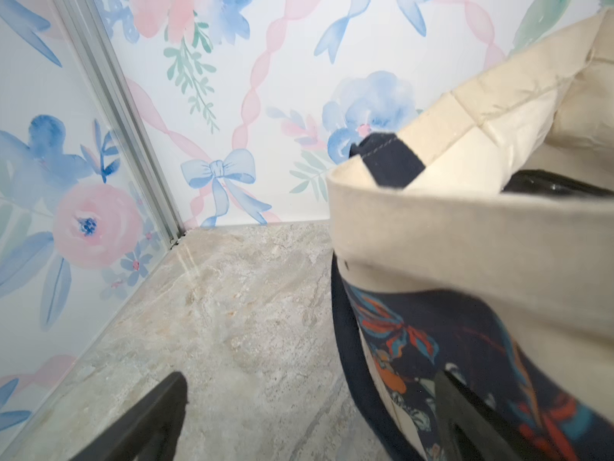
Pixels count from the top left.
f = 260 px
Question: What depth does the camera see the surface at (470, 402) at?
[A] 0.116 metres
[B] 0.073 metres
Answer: B

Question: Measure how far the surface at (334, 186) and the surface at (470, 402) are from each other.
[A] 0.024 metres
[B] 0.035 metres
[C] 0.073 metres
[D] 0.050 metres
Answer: C

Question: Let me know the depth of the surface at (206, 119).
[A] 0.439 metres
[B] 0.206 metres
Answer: A

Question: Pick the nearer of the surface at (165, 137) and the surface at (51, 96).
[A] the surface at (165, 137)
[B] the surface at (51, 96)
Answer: B

